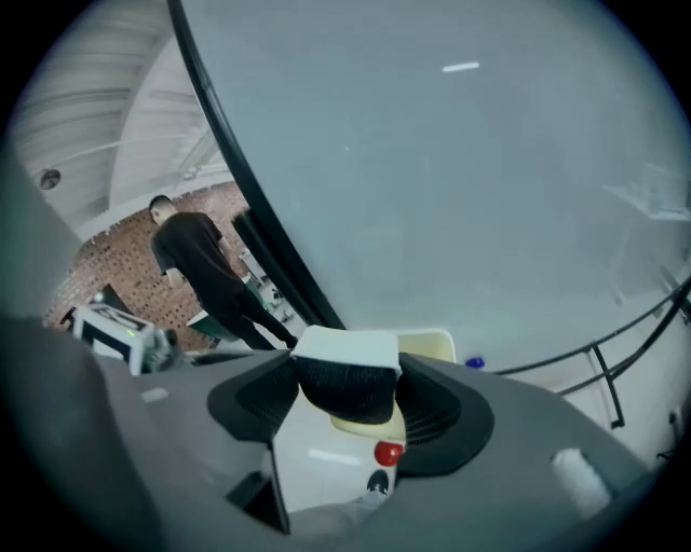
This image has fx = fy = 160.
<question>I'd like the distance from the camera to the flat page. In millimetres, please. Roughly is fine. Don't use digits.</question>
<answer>not found</answer>
